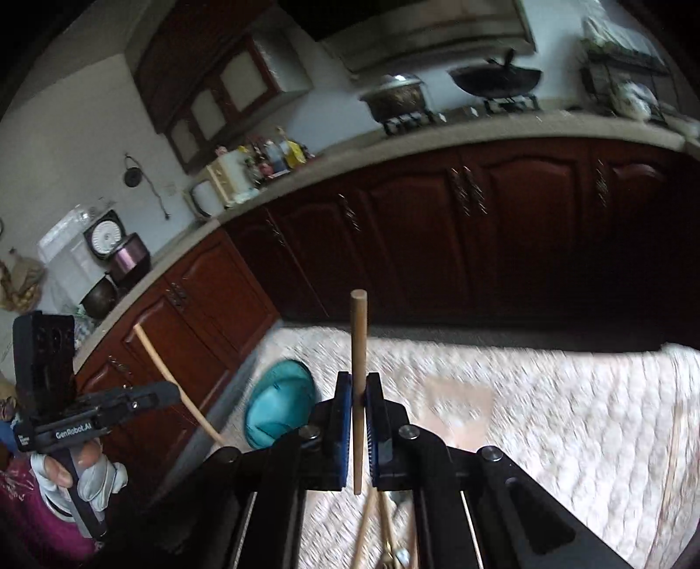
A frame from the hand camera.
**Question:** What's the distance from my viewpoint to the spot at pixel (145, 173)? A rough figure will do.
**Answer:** 1.22 m

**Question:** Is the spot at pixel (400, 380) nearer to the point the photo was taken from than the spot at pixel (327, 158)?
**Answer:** yes

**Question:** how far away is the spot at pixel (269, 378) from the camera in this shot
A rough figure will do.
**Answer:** 0.36 m

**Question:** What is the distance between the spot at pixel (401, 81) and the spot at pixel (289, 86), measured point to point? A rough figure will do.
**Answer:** 0.61 m

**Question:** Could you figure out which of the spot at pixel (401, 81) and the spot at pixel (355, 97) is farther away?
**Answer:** the spot at pixel (355, 97)

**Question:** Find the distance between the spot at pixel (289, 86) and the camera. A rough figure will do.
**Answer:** 0.93 m

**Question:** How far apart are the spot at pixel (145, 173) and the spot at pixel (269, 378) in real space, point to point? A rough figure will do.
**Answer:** 1.84 m

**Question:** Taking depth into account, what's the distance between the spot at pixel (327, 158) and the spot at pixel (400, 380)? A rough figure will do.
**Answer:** 0.99 m

